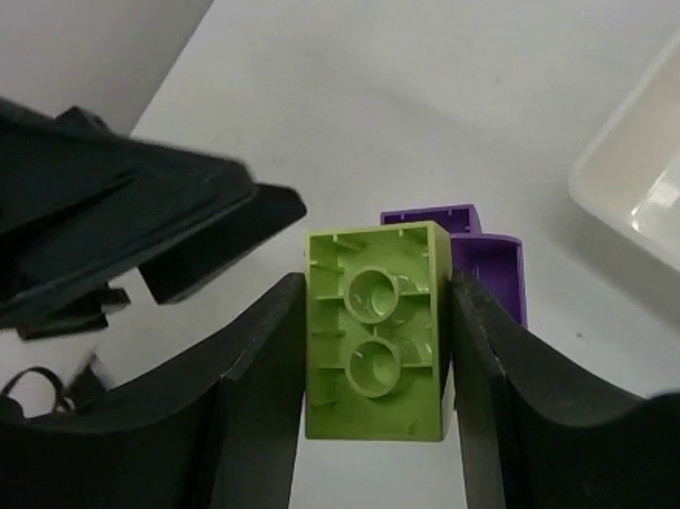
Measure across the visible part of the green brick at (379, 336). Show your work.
Real size ≈ 4.5 cm
Edges: (379, 438), (381, 227)
Size in pixels = √((381 - 379)² + (438 - 227)²) = 211 px
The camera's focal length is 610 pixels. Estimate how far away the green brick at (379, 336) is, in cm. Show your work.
Depth = focal length × real size / size in pixels = 610 × 4.5 / 211 = 13.0 cm
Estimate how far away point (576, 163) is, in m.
0.264
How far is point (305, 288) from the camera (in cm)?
13.6
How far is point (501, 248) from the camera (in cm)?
17.5
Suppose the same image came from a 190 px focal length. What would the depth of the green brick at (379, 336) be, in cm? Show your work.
Depth = focal length × real size / size in pixels = 190 × 4.5 / 211 = 4.1 cm
